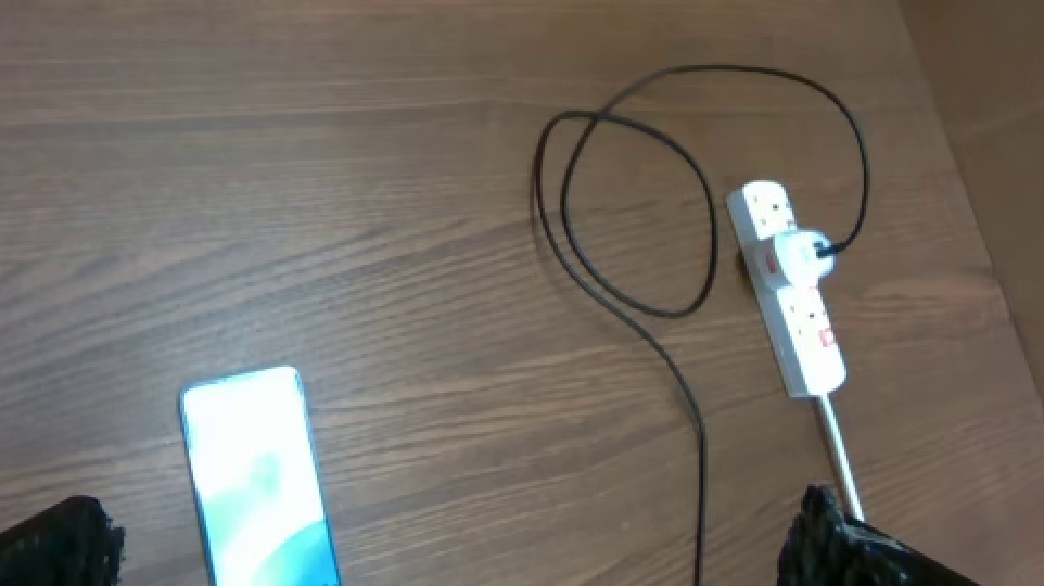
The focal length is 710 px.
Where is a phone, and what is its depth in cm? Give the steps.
Position in the image: (263, 513)
Edge pixels: (200, 518), (319, 494)
Size in pixels = sqrt((319 - 200)**2 + (518 - 494)**2) = 121 px
True size ~ 7.3 cm
Depth = focal length * true size / size in pixels = 710 * 7.3 / 121 = 42.8 cm
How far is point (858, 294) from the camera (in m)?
0.743
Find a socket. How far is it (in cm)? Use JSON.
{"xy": [758, 202], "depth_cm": 67.0}
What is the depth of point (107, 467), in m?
0.417
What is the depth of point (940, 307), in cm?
79.8
